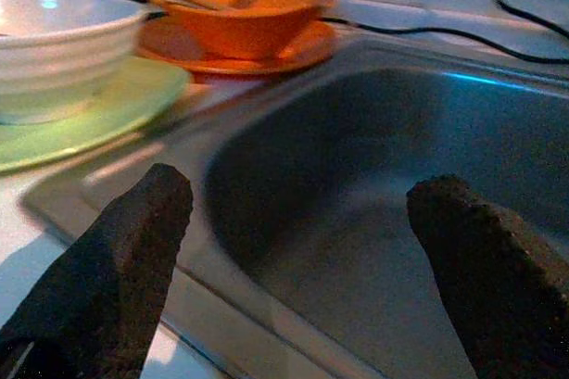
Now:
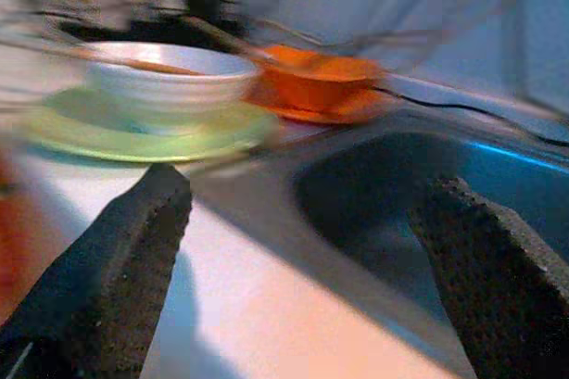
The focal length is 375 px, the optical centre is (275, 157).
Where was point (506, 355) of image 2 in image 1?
on the gripper
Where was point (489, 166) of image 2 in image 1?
[469, 99]
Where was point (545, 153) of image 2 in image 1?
[534, 75]
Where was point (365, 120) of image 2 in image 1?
[315, 62]
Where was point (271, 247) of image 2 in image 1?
hidden
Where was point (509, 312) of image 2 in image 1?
on the gripper
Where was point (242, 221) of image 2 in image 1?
hidden
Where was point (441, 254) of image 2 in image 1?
on the gripper
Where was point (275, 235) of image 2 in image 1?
hidden
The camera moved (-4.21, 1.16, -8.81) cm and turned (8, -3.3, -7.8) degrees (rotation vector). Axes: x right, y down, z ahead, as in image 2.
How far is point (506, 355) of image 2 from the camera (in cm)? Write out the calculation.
Match in image 1: it moves with the camera, so can't triangulate
Estimated depth ≈ 6.8 cm
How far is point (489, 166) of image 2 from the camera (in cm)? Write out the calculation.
Match in image 1: (469, 99)
Lens distortion: small
Corrected for the turn = (469, 99) rotated by (-8, 3.3, 7.8) degrees = (498, 180)
Shift in y = 180 − 166 = 14 px
Pixels from centre = 180 − 157 = 23 px
Depth = (focal length × move down − pixels from centre × move ahead) ÷ shift = (375 × 1.16 − 23 × (-8.81)) ÷ 14 = (435 − (-202.63)) ÷ 14 = 637.63 ÷ 14 = 45.5 cm
